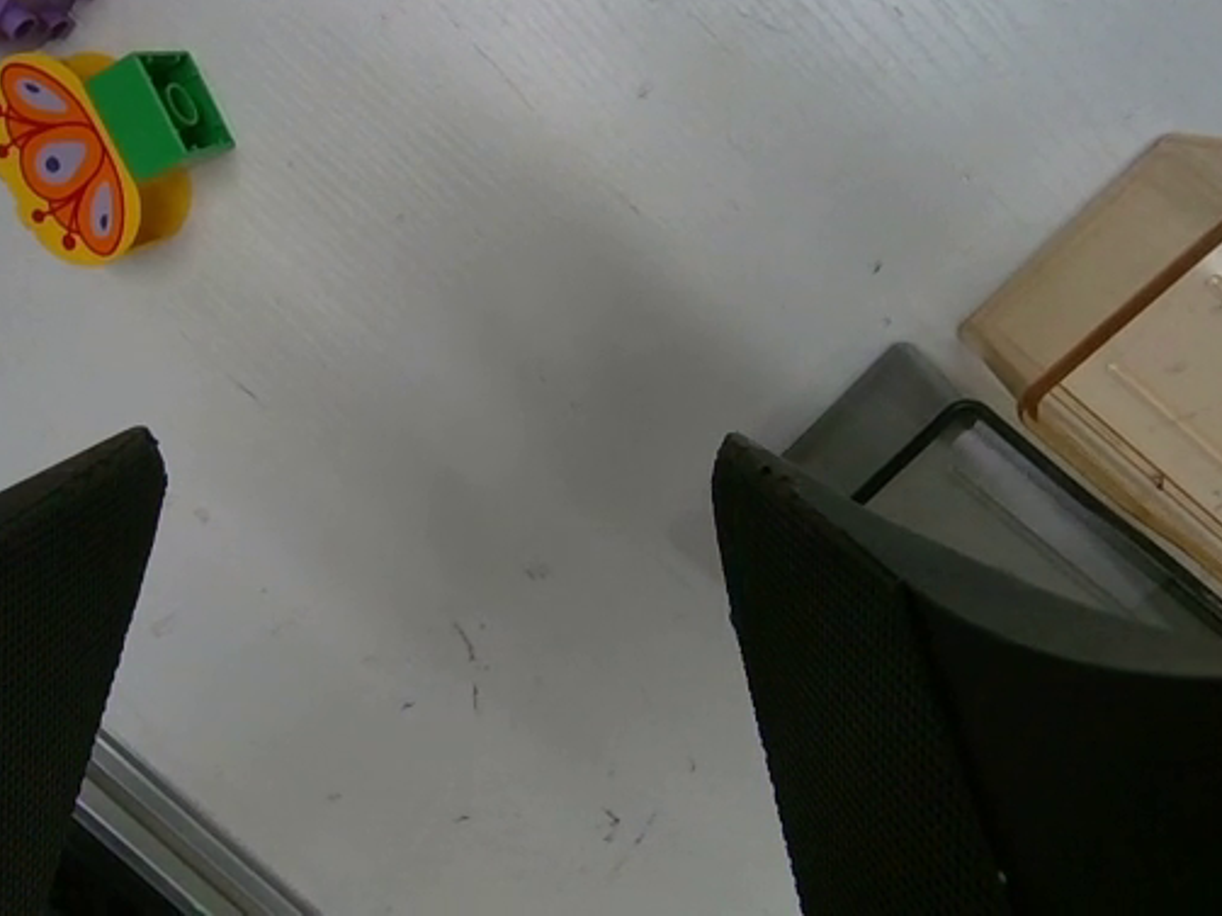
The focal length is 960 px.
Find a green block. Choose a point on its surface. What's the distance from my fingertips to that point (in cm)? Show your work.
Where the fingertips would meet: pixel (434, 453), depth ≈ 14.9 cm
Green block: pixel (151, 100), depth ≈ 26.3 cm
Forward = object depth - fingertip depth = 26.3 - 14.9 = 11.4 cm
Right of the fingertips ≈ -8.3 cm
Down from the fingertips ≈ -8.5 cm
Straight-line distance = √(forward² + right² + down²) = √(11.4² + (-8.3)² + (-8.5)²) = 16.5 cm
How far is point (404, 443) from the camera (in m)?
0.313
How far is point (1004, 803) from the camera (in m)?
0.069
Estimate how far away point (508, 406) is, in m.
0.302
